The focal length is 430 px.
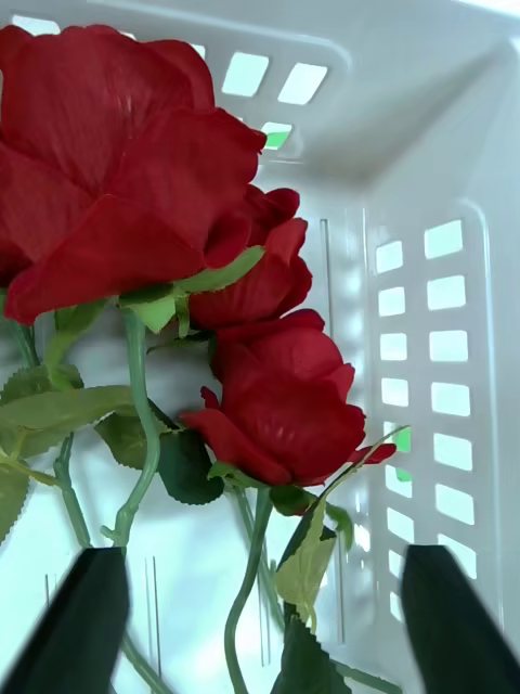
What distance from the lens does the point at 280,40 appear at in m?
0.15

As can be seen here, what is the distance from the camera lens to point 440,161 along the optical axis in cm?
19.7

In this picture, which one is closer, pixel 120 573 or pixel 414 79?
pixel 120 573

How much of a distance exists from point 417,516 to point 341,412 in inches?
4.23

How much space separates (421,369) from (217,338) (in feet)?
0.35

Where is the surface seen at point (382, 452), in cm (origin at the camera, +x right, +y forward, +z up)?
(6.9, 22.8, -5.6)

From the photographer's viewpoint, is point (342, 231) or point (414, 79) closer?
point (414, 79)

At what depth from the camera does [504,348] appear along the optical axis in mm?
173

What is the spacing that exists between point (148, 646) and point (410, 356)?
200 millimetres

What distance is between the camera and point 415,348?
8.55 inches

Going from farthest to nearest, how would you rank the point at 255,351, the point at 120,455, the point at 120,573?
the point at 120,455
the point at 255,351
the point at 120,573

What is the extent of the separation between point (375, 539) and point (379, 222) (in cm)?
18.3

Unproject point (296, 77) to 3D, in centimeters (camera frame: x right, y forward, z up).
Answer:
(1.7, 16.9, 10.9)

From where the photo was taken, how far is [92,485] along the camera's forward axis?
20.7 centimetres

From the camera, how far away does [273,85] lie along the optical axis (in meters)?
0.17

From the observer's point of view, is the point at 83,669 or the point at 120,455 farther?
the point at 120,455

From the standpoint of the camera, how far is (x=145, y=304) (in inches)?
5.06

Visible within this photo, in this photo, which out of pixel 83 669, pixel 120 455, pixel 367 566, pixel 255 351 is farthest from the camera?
pixel 367 566

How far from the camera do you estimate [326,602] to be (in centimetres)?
24.3

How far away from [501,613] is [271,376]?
0.14 metres

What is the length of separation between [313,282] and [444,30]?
0.12 m

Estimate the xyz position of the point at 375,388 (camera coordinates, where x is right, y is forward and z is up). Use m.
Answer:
(0.070, 0.245, -0.023)

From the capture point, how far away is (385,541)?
24.3cm
